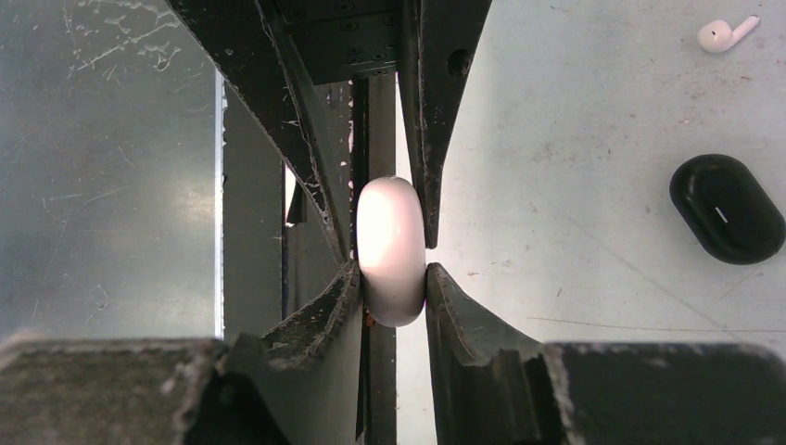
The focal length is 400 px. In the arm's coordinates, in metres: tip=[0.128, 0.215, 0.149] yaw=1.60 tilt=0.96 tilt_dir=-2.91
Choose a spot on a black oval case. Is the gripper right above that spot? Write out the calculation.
Black oval case: pixel (721, 201)
Going straight down, the gripper lands at: (394, 270)
Offset right in the picture ~ 0.153 m
Offset up in the picture ~ 0.032 m
Picture right, in the arm's axes = (cos(yaw), sin(yaw)) = (cos(1.60), sin(1.60)) = (-0.029, 1.000)
Picture up, in the arm's axes = (-sin(yaw), cos(yaw)) = (-1.000, -0.029)
Move = offset right * picture right + offset up * picture up = 0.153 * (-0.029, 1.000) + 0.032 * (-1.000, -0.029) = (-0.036, 0.152) m
Target = tip + move = (0.128, 0.215) + (-0.036, 0.152) = (0.092, 0.367) m
Length of the move = sqrt((-0.036)**2 + 0.152**2) = 0.156 m
Lined up (within 0.02 m)? 0.156 >= 0.02, so no
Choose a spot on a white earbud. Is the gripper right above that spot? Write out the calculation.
White earbud: pixel (718, 37)
Going straight down, the gripper lands at: (394, 270)
Offset right in the picture ~ 0.160 m
Offset up in the picture ~ 0.128 m
Picture right, in the arm's axes = (cos(yaw), sin(yaw)) = (cos(1.60), sin(1.60)) = (-0.029, 1.000)
Picture up, in the arm's axes = (-sin(yaw), cos(yaw)) = (-1.000, -0.029)
Move = offset right * picture right + offset up * picture up = 0.160 * (-0.029, 1.000) + 0.128 * (-1.000, -0.029) = (-0.133, 0.156) m
Target = tip + move = (0.128, 0.215) + (-0.133, 0.156) = (-0.005, 0.371) m
Length of the move = sqrt((-0.133)**2 + 0.156**2) = 0.205 m
Lined up (within 0.02 m)? 0.205 >= 0.02, so no
